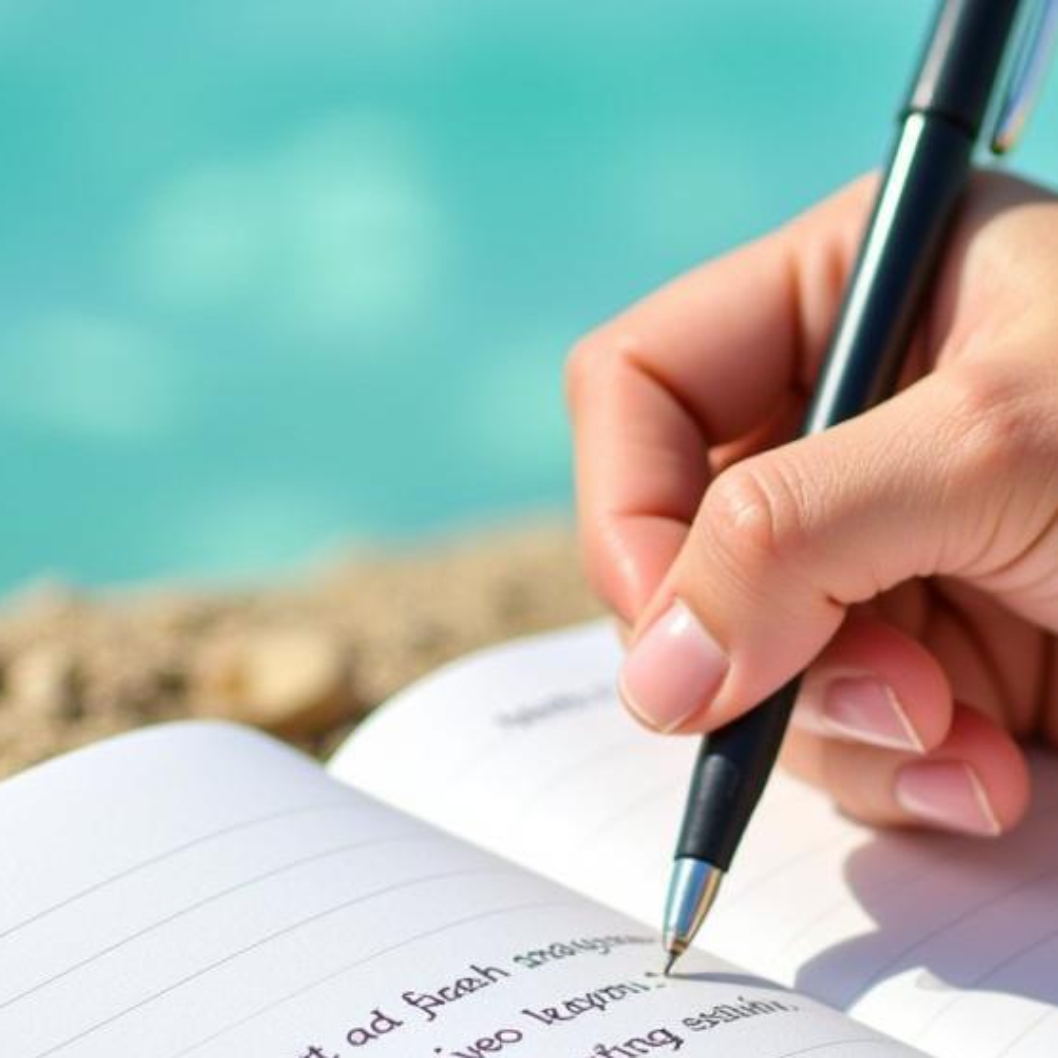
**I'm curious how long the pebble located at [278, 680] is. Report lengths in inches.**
1.1 in

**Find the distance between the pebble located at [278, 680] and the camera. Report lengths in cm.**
62.1 cm

